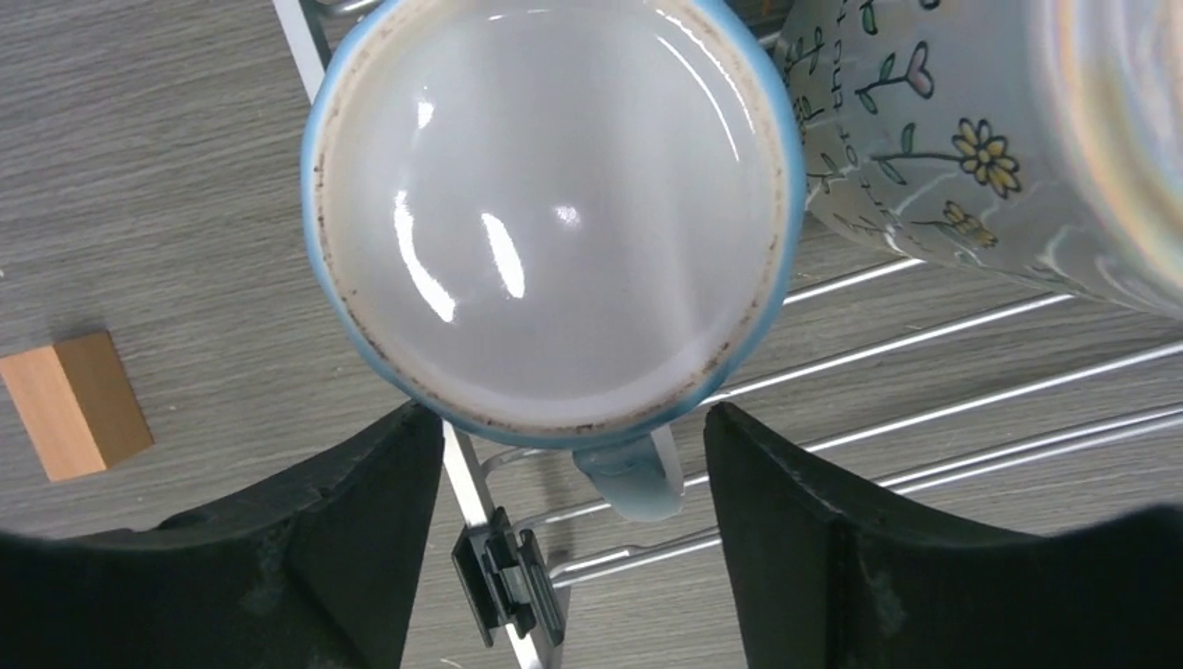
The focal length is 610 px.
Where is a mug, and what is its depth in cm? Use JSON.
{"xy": [553, 174], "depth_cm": 8.6}
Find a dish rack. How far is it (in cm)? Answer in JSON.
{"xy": [1155, 421], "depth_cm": 22.4}
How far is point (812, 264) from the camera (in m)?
0.22
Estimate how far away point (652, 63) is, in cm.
8.2
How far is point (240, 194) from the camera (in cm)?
22.3
